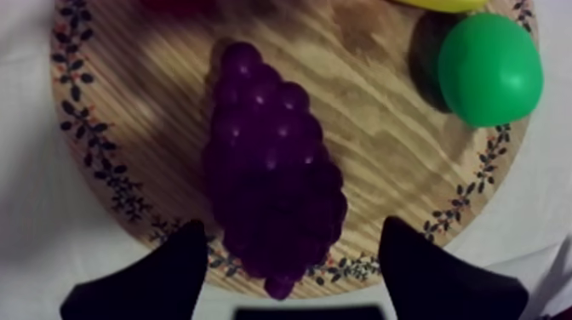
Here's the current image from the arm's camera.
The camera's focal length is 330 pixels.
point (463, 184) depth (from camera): 0.21 m.
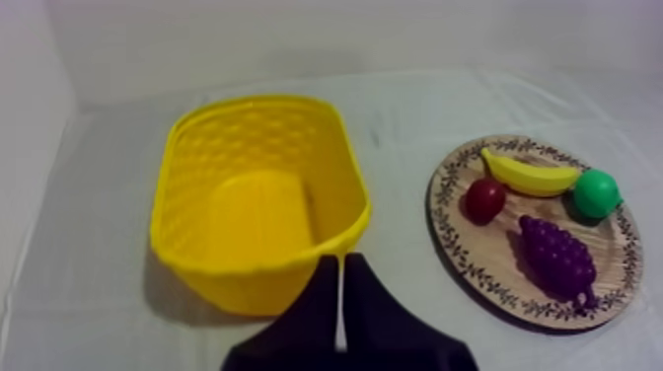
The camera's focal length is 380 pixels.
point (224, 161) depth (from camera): 0.47 m.
